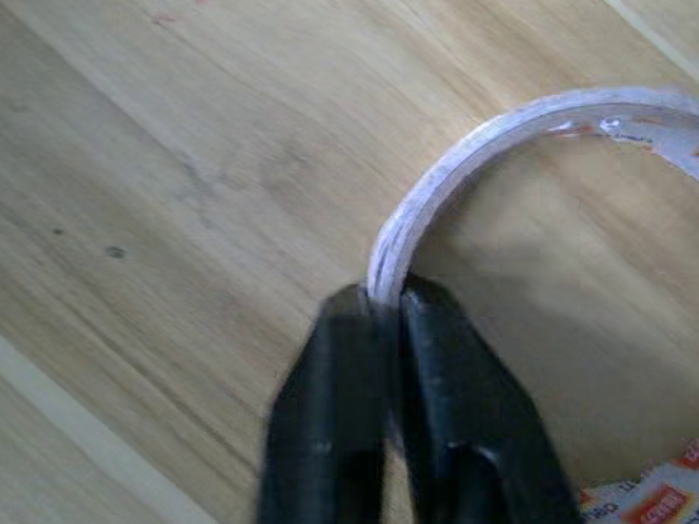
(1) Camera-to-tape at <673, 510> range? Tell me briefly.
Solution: Somewhere near 9.8 cm.
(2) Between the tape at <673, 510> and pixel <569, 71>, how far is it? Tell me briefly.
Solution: The distance is about 9.0 cm.
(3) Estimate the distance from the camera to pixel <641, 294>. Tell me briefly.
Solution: I'd estimate 11.0 cm.
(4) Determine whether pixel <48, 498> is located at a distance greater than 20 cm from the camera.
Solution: No.
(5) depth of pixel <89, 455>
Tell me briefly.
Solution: I'd estimate 11.5 cm.
